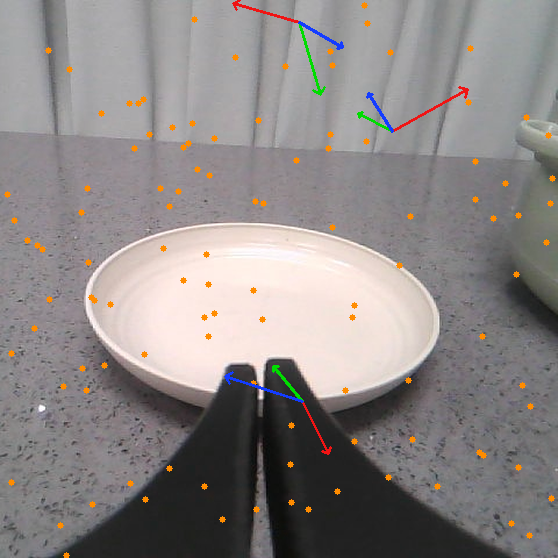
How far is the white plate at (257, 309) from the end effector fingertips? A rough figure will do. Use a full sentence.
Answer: Right now, the white plate at (257, 309) is 23 centimetres from the gripper tips.
